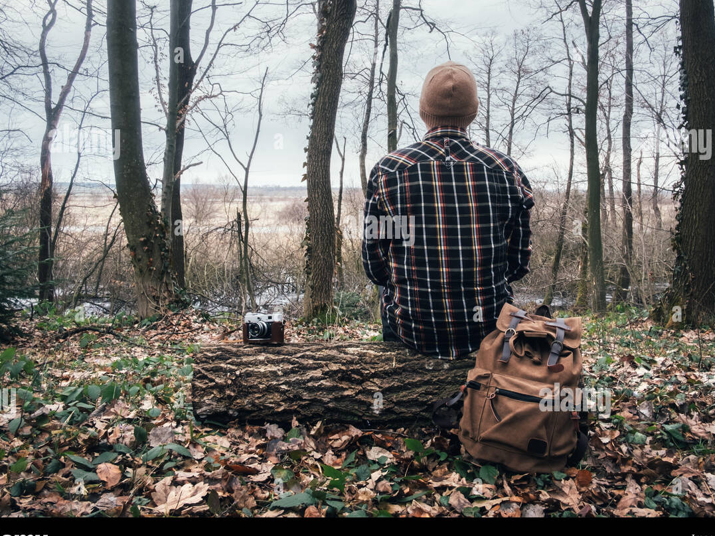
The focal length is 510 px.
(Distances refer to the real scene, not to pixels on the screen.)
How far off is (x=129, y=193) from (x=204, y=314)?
7.09 feet

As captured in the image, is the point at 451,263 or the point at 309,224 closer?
the point at 451,263

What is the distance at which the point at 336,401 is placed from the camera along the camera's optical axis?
3.23m

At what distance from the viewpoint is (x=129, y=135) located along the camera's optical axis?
776 cm

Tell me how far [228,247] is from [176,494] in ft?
36.8

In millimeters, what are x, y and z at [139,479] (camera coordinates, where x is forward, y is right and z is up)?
(2624, -1097, -1068)

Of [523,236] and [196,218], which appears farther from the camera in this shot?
[196,218]

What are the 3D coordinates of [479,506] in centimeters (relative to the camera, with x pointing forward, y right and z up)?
(248, 60, -117)

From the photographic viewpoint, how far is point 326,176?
8.03 meters

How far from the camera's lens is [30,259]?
6.30m

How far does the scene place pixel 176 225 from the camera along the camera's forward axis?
1056 cm

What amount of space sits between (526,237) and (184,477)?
240 cm

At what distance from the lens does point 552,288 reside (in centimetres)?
1665

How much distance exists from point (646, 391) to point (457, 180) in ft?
7.38

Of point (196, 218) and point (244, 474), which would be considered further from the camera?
point (196, 218)

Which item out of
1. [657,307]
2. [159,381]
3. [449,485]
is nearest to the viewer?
[449,485]

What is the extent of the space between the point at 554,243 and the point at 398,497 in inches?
658

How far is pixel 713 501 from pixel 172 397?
10.8 ft

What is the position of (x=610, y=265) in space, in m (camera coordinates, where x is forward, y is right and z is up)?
(15.45, 7.88, 0.09)

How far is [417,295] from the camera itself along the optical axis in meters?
3.00

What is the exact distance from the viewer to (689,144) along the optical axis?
21.3ft

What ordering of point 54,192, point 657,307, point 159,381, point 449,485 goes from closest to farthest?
1. point 449,485
2. point 159,381
3. point 657,307
4. point 54,192

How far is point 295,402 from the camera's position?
3250mm
